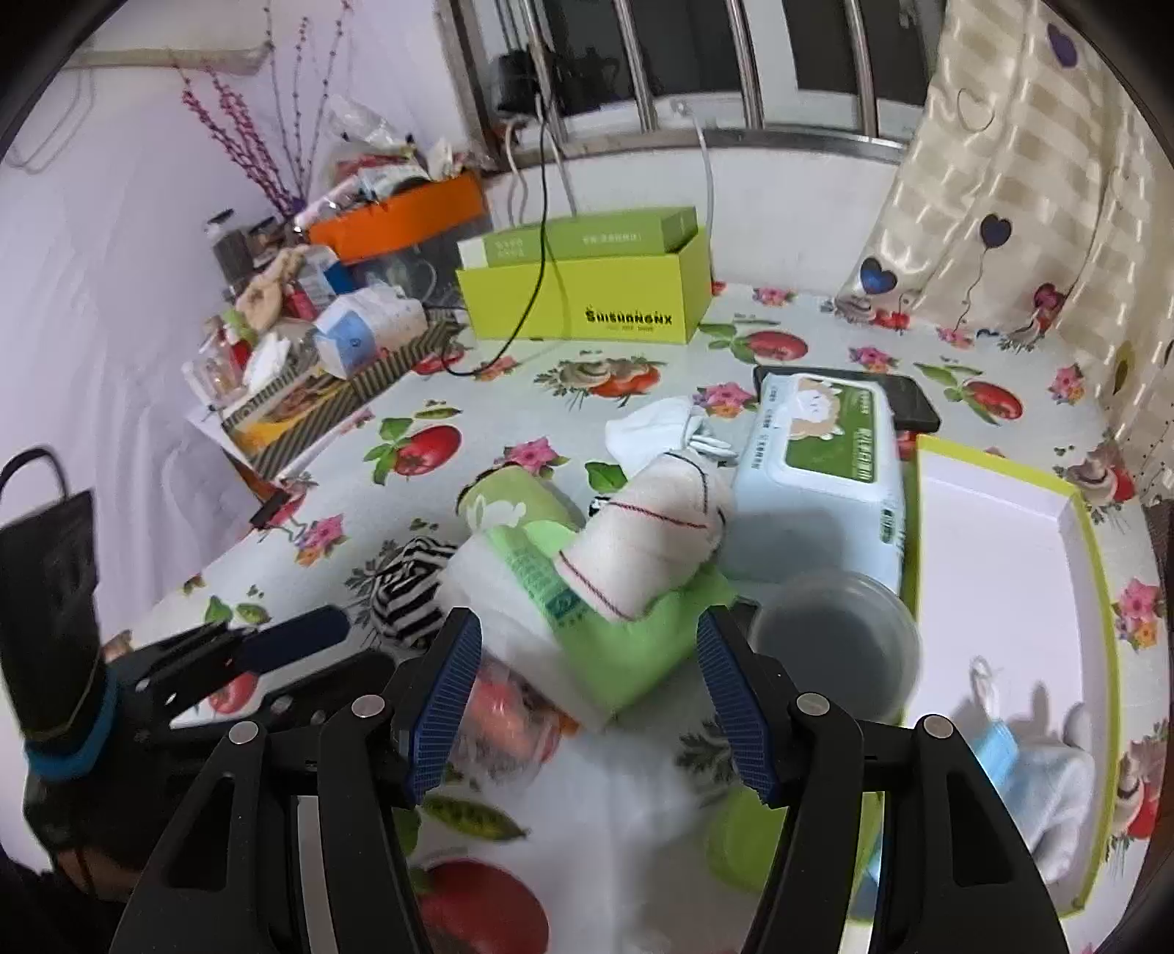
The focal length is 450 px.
> How long is it, the white cloth located at x=650, y=538 (cm)? Digits only.
7.5
> Looking at the picture, what's the actual width of the white cloth located at x=650, y=538 (cm)? Digits only.
4.7
> What's the camera depth reading for the phone located at x=915, y=415 (cm)? Digits only.
29.0
> the depth at the white cloth located at x=650, y=538 (cm)? Digits only.
17.5
